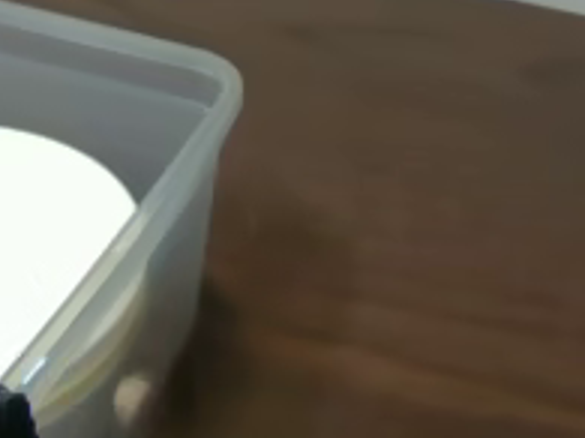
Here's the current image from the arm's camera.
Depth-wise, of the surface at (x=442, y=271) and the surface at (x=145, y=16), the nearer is the surface at (x=442, y=271).
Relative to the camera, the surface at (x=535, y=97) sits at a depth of 49.6 cm.
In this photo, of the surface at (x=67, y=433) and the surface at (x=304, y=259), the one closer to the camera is the surface at (x=67, y=433).
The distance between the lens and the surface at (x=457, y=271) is 38.6 cm.
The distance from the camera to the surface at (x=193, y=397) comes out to 33.1 cm.
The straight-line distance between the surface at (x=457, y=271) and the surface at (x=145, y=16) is 23.3 cm.
